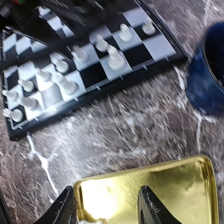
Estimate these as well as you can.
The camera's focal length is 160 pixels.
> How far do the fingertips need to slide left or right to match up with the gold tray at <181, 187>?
0.090 metres to the right.
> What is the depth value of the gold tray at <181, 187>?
0.166 metres.
